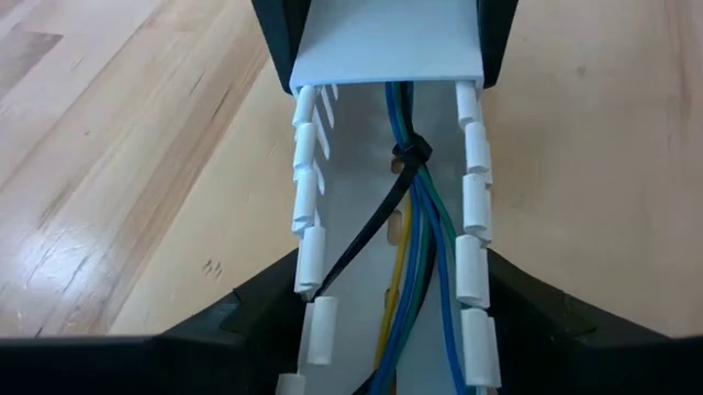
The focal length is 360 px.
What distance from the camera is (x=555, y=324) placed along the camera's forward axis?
63 millimetres

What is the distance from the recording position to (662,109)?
168 millimetres

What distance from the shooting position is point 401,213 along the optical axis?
0.470ft

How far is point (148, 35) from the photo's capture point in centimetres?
22.6

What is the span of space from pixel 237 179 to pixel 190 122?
4.9 cm

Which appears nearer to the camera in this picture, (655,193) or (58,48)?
(655,193)

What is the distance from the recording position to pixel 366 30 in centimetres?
12.7

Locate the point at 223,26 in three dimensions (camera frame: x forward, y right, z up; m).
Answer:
(0.224, -0.083, 0.111)

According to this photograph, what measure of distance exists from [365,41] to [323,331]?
0.318ft

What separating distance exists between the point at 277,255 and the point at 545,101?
14.8cm

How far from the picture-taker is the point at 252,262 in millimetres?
147

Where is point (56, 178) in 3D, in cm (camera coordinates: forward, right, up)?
(17.5, -14.9, 1.2)

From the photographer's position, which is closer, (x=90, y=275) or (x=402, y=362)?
(x=402, y=362)

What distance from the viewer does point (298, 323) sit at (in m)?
0.09

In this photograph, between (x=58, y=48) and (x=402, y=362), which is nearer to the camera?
(x=402, y=362)

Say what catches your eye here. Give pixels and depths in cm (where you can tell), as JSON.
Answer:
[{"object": "cables", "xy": [423, 237]}, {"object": "black ziptie", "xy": [409, 148], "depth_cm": 13.5}, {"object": "white slotted tray", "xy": [357, 181], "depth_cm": 15.2}]

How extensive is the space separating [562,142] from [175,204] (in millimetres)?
181

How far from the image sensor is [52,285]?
14.8cm
